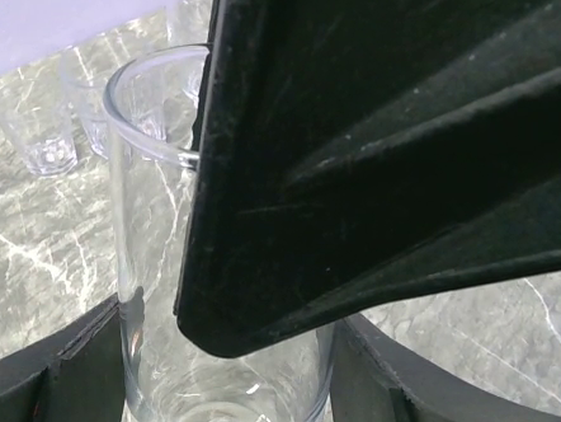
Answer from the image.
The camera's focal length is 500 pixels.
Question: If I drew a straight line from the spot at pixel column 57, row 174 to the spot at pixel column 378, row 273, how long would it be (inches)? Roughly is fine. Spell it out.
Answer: eighteen inches

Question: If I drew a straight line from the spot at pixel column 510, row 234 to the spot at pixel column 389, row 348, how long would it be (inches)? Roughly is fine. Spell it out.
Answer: two inches

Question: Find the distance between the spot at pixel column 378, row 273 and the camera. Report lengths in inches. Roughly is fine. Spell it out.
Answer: three inches

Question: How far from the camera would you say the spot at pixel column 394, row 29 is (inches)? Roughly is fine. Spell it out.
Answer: two inches

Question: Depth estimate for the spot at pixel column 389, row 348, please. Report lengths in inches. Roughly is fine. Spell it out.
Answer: four inches

